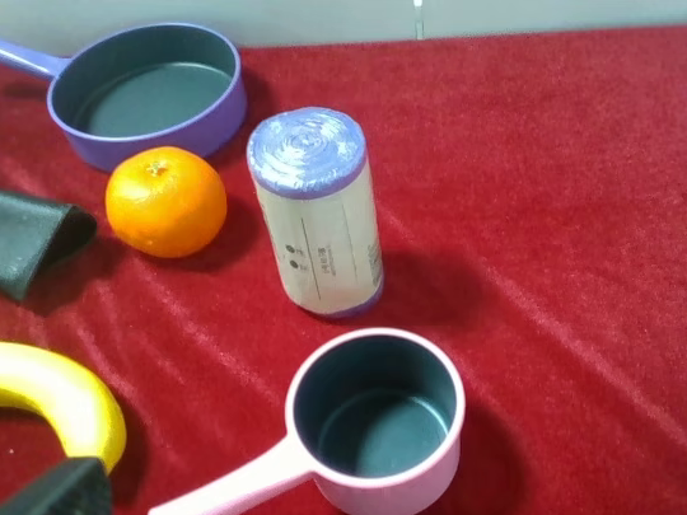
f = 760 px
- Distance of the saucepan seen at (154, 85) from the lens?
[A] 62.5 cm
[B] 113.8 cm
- A
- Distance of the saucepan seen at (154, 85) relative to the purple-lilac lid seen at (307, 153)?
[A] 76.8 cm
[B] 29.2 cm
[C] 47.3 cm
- B
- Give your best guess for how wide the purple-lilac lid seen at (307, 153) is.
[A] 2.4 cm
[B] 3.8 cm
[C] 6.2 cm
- C
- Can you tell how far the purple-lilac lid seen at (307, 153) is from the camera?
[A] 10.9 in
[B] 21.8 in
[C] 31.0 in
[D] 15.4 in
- D
